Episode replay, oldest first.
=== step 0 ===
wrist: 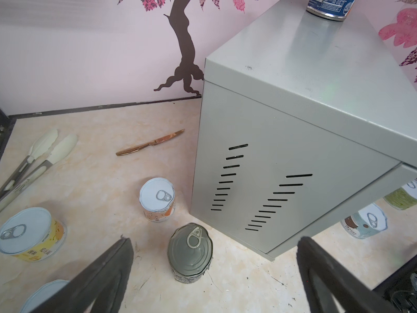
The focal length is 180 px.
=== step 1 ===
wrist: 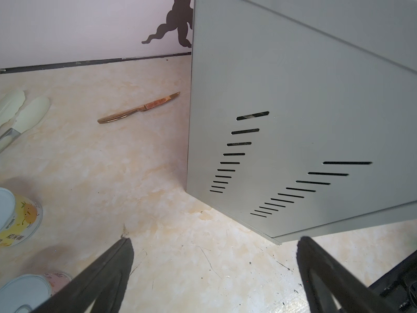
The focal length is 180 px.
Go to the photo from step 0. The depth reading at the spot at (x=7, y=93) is fifty-two centimetres.
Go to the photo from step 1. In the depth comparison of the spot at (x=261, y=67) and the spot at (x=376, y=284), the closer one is the spot at (x=261, y=67).
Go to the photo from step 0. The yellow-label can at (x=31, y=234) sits thirty-two centimetres from the camera.
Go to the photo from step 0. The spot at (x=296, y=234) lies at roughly twenty-eight centimetres from the camera.
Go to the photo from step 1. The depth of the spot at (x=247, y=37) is nine centimetres.
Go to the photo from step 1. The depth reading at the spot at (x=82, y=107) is forty-four centimetres.
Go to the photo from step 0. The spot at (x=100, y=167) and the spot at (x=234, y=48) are forty-five centimetres apart.
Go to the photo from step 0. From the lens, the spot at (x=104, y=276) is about eight centimetres away.
